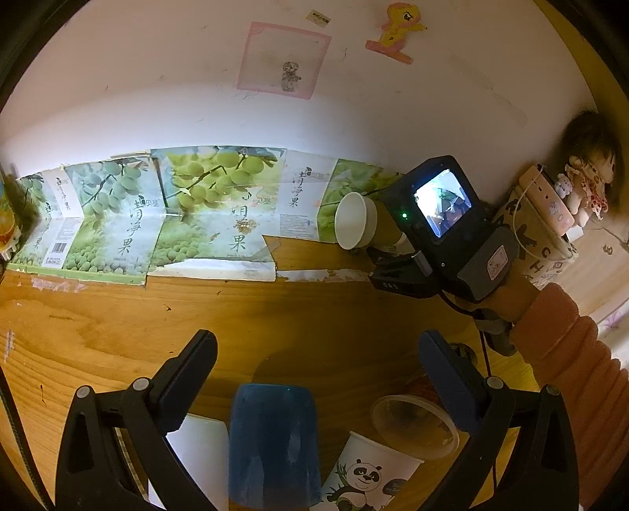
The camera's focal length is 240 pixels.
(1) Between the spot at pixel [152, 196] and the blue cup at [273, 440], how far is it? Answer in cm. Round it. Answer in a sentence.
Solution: I get 30 cm.
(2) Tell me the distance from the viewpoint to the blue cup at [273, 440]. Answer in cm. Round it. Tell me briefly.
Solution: Maybe 13 cm.
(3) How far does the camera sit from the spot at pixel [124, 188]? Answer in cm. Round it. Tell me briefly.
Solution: Close to 23 cm.
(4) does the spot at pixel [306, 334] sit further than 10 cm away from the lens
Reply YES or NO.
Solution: YES
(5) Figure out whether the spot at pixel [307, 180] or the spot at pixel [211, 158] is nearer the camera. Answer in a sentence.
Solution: The nearer one is the spot at pixel [211, 158].
